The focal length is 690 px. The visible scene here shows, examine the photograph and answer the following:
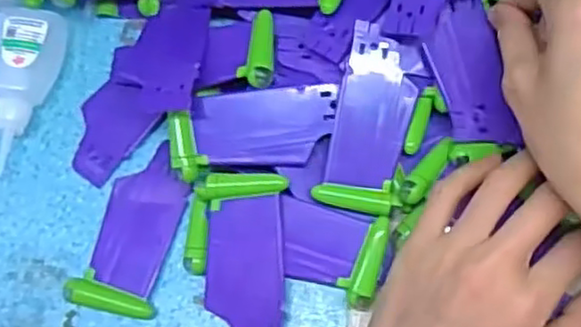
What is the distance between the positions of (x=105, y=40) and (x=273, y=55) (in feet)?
0.339

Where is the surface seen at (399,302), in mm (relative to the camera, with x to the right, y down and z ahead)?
(49, 62, 303)

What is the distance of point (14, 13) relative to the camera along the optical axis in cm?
38.5

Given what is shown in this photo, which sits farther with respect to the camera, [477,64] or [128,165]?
[128,165]

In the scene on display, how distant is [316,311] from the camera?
33.9 centimetres

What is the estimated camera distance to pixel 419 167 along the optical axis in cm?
33.3

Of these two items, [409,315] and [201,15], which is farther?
[201,15]

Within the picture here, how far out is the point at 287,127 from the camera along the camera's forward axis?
340mm

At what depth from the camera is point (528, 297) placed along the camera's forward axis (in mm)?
273

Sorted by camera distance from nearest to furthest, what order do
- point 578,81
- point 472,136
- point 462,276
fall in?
point 578,81 < point 462,276 < point 472,136

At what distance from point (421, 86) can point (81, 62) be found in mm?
187

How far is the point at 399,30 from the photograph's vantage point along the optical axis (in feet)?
1.075

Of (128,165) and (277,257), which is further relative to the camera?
(128,165)

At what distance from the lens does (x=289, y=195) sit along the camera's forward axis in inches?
13.40

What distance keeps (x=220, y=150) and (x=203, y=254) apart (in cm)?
5.1

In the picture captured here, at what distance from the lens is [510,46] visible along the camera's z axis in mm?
299

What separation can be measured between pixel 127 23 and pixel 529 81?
0.227 meters

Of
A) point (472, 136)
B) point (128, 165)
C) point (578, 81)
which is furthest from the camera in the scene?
point (128, 165)

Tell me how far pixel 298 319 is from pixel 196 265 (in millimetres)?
56

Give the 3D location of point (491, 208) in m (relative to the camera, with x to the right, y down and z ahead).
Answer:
(0.088, 0.020, 0.293)

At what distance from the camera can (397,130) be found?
33.6 centimetres

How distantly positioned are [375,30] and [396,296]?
0.424ft

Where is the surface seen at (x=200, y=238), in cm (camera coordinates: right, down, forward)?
(-4.3, 3.7, 34.6)
